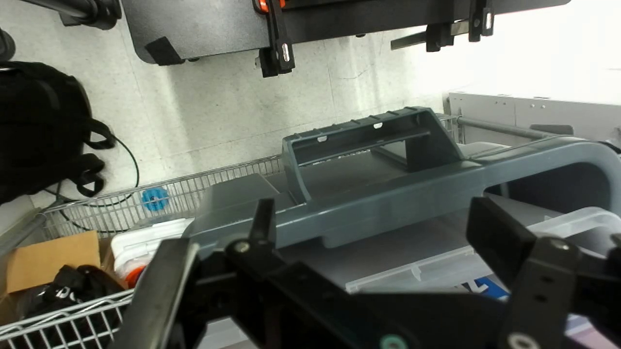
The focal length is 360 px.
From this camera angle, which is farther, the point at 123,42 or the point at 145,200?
the point at 145,200

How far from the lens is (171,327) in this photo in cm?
8.1

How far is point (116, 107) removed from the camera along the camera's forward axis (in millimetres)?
1050

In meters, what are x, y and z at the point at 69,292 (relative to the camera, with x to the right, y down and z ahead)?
(-0.542, 0.265, 0.803)

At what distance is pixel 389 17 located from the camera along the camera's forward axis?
0.449 metres

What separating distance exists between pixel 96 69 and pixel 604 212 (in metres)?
1.156

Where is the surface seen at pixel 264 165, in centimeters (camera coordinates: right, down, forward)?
(-15.2, -3.2, 120.3)

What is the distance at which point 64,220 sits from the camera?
109.3cm

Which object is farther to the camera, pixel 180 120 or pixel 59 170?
pixel 180 120

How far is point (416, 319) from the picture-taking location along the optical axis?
8.5cm

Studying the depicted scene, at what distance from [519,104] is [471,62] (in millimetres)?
383

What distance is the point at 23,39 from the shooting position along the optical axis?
0.946m

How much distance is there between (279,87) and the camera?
1157mm

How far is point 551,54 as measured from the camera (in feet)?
3.954

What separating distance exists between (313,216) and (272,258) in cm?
13.8

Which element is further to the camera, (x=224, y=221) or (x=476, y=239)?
(x=224, y=221)

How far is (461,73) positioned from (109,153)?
3.984 feet

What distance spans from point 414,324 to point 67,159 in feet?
3.529

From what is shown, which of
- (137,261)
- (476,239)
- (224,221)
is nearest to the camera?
(476,239)

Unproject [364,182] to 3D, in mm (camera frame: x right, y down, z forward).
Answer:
(57, 9, 373)

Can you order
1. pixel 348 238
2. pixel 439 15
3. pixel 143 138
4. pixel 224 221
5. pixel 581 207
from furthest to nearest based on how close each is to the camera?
pixel 143 138 > pixel 439 15 > pixel 581 207 > pixel 224 221 > pixel 348 238

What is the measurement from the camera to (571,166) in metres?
0.322

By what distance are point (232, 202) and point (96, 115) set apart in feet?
2.916
